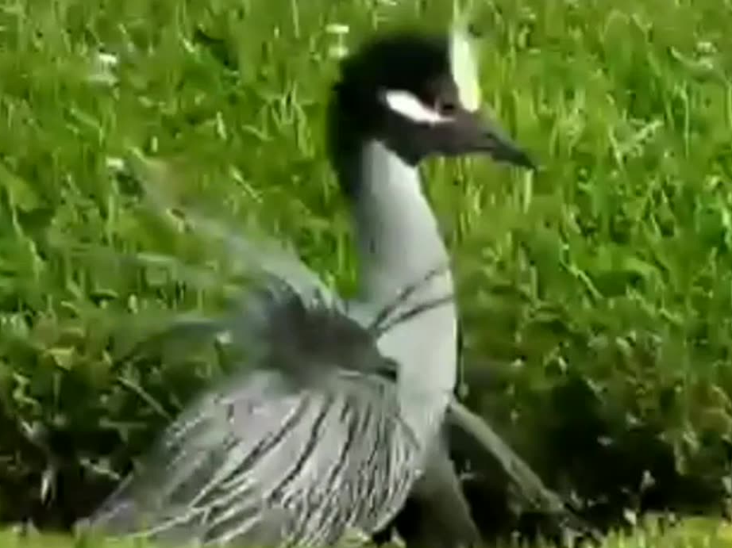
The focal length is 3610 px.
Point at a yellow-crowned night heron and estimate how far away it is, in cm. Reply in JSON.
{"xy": [327, 350], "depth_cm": 228.2}
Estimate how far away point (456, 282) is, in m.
2.302
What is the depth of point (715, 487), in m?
2.311
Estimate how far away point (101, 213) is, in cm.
231.3
